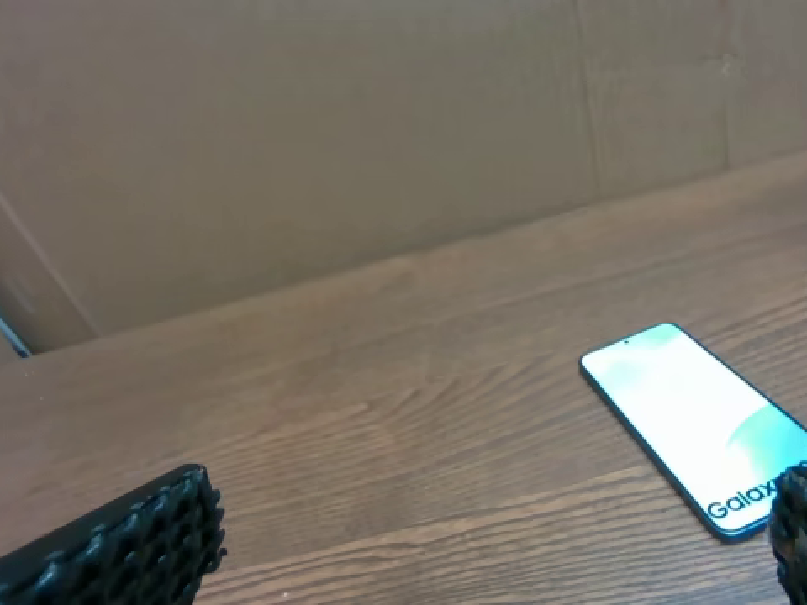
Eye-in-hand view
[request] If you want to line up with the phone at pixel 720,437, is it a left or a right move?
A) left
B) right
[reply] B
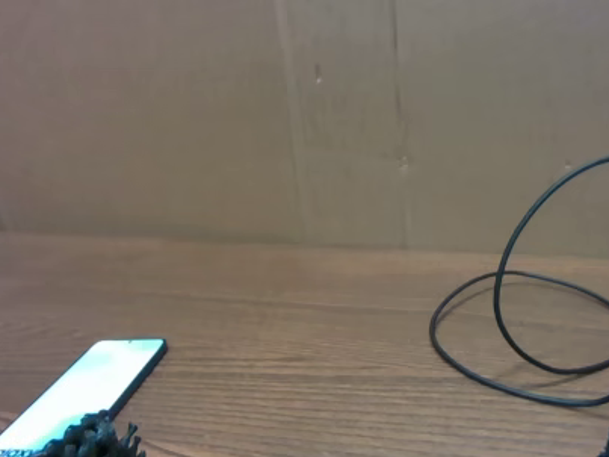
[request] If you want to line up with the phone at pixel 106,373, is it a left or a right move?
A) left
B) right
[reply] A
